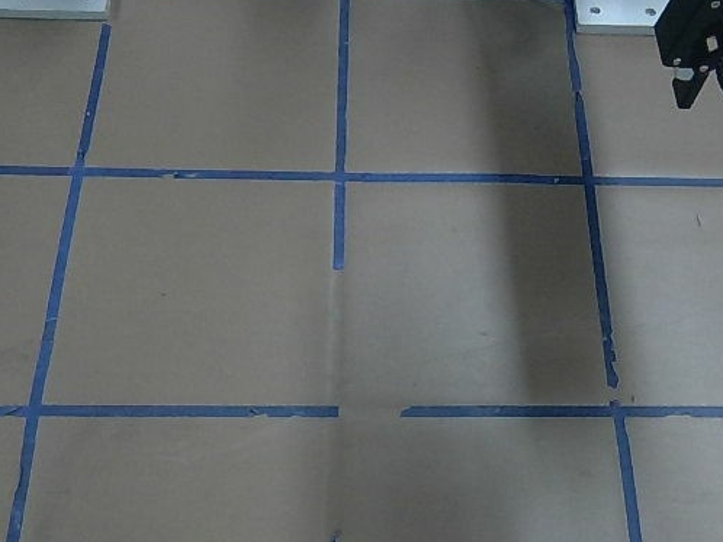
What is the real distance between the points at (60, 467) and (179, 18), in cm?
48.2
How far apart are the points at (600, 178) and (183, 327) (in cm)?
41.9
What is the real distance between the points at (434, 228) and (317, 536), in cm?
30.2
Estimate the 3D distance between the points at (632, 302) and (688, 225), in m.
0.10
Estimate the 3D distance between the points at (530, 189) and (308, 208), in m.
0.21
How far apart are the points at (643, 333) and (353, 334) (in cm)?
25.9
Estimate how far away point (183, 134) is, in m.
0.99
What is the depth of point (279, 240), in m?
0.94
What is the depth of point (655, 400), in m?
0.87
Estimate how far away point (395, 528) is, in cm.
80.4
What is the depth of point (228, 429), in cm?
83.8
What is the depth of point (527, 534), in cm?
80.8
